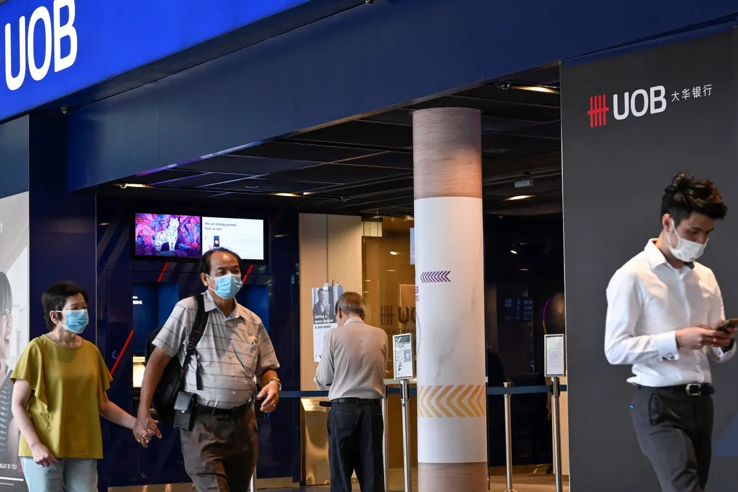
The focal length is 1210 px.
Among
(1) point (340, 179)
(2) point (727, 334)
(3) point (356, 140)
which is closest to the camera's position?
(2) point (727, 334)

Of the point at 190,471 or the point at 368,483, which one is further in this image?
the point at 368,483

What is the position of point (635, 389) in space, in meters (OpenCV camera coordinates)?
(1.27, 0.69, 5.81)

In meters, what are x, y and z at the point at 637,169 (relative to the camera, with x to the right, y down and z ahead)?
(1.35, -0.39, 6.11)

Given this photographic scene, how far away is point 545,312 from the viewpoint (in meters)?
13.5

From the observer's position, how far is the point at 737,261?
5.66 m

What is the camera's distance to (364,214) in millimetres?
13343

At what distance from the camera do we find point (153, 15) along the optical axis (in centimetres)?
926

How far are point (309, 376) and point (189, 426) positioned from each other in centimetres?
690

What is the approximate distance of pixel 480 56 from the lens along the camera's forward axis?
7011 millimetres

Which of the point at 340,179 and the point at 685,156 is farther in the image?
the point at 340,179

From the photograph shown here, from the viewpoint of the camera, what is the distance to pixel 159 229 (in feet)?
40.5

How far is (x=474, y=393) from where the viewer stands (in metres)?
7.79

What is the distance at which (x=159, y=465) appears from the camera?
12.1 metres

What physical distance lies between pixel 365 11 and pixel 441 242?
5.15 feet

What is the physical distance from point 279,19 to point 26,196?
4067 mm

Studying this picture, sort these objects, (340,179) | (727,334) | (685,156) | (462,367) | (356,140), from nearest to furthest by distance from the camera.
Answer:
(727,334) < (685,156) < (462,367) < (356,140) < (340,179)

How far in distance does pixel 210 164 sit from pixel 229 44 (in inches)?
57.2

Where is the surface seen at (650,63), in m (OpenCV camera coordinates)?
(1.40, -0.91, 6.07)

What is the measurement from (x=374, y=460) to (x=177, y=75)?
3.48m

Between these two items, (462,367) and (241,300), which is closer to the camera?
(462,367)

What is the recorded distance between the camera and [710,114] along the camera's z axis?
5830mm

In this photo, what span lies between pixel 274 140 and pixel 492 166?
7.62ft
